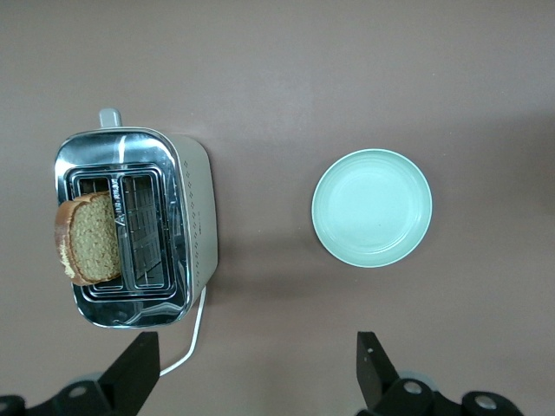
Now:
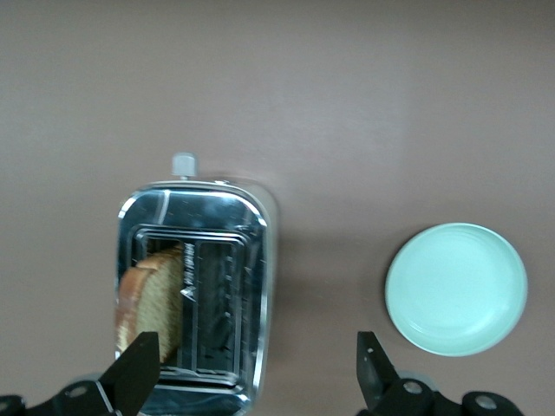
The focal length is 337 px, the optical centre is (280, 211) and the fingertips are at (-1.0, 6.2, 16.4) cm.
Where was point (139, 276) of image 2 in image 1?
[72, 206]
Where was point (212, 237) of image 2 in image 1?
[132, 171]
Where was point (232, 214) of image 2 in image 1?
[145, 149]
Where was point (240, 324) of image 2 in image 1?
[167, 241]
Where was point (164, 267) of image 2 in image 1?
[96, 201]
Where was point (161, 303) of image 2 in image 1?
[99, 231]
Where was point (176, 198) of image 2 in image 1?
[97, 141]
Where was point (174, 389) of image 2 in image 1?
[121, 301]
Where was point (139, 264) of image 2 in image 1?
[74, 199]
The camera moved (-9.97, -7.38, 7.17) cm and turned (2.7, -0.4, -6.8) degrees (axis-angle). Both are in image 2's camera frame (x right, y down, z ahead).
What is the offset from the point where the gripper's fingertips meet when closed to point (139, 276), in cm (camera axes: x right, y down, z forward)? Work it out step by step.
Match in image 1: (72, 206)
Lens distortion: small
Without the rotation = (72, 206) rotated by (-2.7, 0.4, 6.8) degrees = (77, 198)
Disparity in y = 198 - 276 = -78 px
Pixels from centre = 198 - 211 = -13 px
Depth = (focal length × move down - pixels from centre × move ahead) / disparity = (337 × (-7.38) - (-13) × 7.17) / (-78) = (-2487.06 - (-93.21)) / (-78) = -2393.85 / (-78) = 30.7 cm
Right of the camera = (x - centre x) × depth / focal length = (139 - 280) × 30.7 / 337 = -12.8 cm
Down from the camera = (y - centre y) × depth / focal length = (276 - 211) × 30.7 / 337 = 5.9 cm
Offset = (right, down, depth) - fingertips = (-12.8, 5.9, 30.7) - (-1.0, 6.2, 16.4) = (-11.8, -0.3, 14.3) cm
Between the fingers? no
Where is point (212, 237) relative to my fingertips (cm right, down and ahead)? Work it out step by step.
Match in image 1: (132, 171)
Lens distortion: small
Without the rotation = (132, 171) rotated by (-2.7, 0.4, 6.8) degrees = (140, 170)
Disparity in x = 140 - 212 = -72 px
Pixels from centre = 140 - 280 = -140 px
Depth = (focal length × move right - pixels from centre × move ahead) / disparity = (337 × (-9.97) - (-140) × 7.17) / (-72) = (-3359.89 - (-1003.8)) / (-72) = -2356.09 / (-72) = 32.7 cm
Right of the camera = (x - centre x) × depth / focal length = (212 - 280) × 32.7 / 337 = -6.6 cm
Down from the camera = (y - centre y) × depth / focal length = (237 - 211) × 32.7 / 337 = 2.5 cm
Offset = (right, down, depth) - fingertips = (-6.6, 2.5, 32.7) - (-1.0, 6.2, 16.4) = (-5.6, -3.7, 16.3) cm
Between the fingers? no
